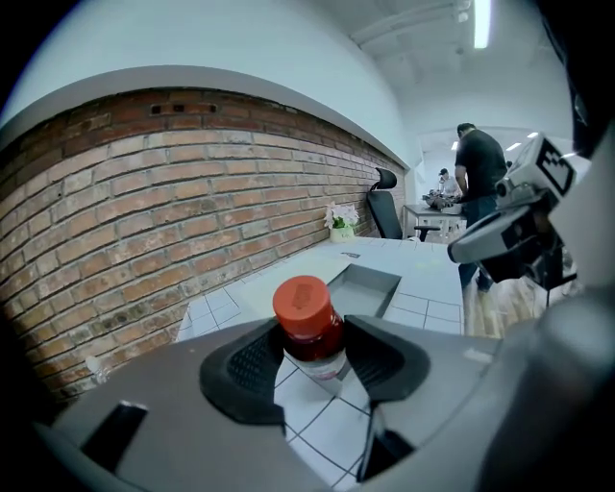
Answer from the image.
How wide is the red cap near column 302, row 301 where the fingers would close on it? 0.026 m
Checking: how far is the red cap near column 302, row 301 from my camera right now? 0.067 m
